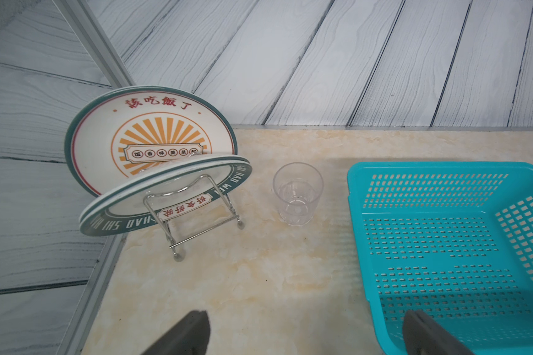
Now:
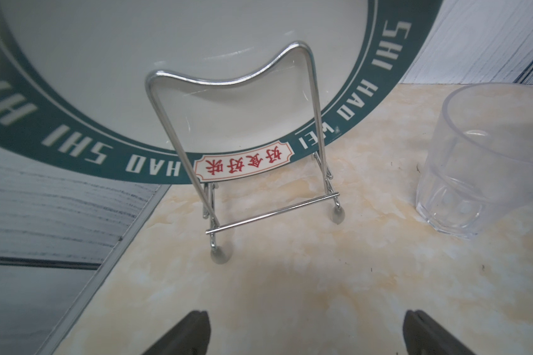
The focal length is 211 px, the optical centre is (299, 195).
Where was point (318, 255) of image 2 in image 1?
[232, 246]
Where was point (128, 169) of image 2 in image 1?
[127, 227]
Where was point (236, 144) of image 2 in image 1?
[179, 200]
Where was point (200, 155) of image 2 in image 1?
[160, 210]
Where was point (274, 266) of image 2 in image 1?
[209, 257]
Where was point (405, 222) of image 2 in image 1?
[275, 222]
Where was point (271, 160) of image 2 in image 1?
[200, 202]
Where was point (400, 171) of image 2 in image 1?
[276, 193]
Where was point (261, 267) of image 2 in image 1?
[202, 258]
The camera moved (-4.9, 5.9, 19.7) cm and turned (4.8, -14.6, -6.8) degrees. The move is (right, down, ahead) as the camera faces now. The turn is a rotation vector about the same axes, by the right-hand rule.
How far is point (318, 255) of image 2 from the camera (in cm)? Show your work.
Same point in image 1: (232, 246)
Lens distortion: small
Corrected for the turn = (232, 246) rotated by (-4.8, 14.6, 6.8) degrees = (281, 257)
Parallax in x = 281 − 318 = -37 px
Pixels from centre = 281 − 299 = -18 px
Depth = (focal length × move right − pixels from centre × move ahead) ÷ parallax = (211 × (-4.9) − (-18) × 19.7) ÷ (-37) = (-1033.9 − (-354.6)) ÷ (-37) = -679.3 ÷ (-37) = 18.4 cm
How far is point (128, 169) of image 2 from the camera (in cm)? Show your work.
Same point in image 1: (127, 227)
Lens distortion: small
Corrected for the turn = (127, 227) rotated by (-4.8, 14.6, 6.8) degrees = (198, 224)
Parallax in x = 198 − 128 = 70 px
Pixels from centre = 198 − 299 = -101 px
Depth = (focal length × move right − pixels from centre × move ahead) ÷ parallax = (211 × (-4.9) − (-101) × 19.7) ÷ 70 = (-1033.9 − (-1989.7)) ÷ 70 = 955.8 ÷ 70 = 13.7 cm
